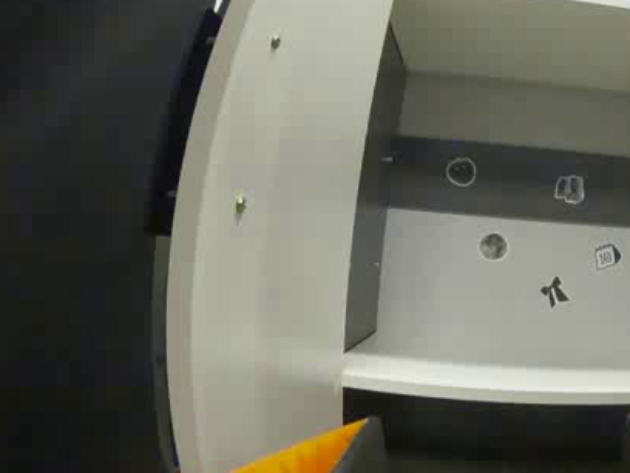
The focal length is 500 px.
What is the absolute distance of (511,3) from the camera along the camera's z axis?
1.620 feet

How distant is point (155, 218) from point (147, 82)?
2.545 feet

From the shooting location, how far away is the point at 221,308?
0.835ft

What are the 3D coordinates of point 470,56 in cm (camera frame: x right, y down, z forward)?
(21.5, -30.7, 66.8)

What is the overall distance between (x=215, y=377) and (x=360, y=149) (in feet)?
1.056

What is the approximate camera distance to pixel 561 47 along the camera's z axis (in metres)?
0.564

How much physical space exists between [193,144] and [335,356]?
30.9 cm

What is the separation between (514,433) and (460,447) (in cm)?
9.3

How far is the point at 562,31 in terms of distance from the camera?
1.721 ft

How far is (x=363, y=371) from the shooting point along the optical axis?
0.515 metres

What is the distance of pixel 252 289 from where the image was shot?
0.955 ft

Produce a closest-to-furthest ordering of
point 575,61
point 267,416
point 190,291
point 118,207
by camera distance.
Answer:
point 190,291 < point 267,416 < point 575,61 < point 118,207

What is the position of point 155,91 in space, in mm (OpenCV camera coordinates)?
(-355, -312, 953)

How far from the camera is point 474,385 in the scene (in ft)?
1.561

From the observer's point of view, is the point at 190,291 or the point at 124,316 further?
the point at 124,316

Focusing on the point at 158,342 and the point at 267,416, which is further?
the point at 158,342

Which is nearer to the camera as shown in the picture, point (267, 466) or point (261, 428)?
point (267, 466)

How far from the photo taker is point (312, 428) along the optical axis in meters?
0.399

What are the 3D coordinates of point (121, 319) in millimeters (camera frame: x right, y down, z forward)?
(-384, 171, 882)

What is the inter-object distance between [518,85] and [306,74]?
1.738ft

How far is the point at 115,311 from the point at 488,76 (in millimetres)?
809

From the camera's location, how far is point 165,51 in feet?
3.174

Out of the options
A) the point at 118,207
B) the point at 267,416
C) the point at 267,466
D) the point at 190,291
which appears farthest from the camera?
the point at 118,207
